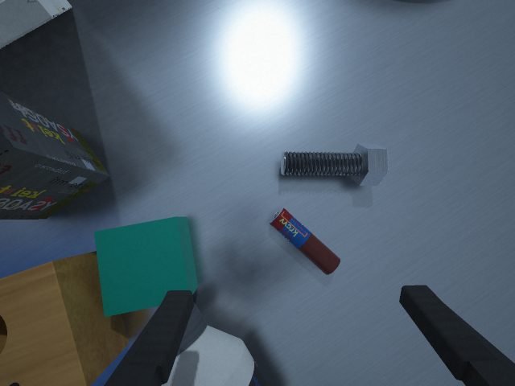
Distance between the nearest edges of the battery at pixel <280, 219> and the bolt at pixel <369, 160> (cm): 2.2
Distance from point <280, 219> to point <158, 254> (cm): 7.5
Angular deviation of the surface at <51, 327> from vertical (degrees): 90
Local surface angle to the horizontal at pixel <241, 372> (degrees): 60
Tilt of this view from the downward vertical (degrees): 6
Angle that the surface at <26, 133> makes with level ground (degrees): 90
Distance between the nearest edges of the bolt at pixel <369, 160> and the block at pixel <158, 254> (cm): 7.0
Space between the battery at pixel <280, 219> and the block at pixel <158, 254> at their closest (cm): 5.4
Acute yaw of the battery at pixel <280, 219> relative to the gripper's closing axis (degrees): 44
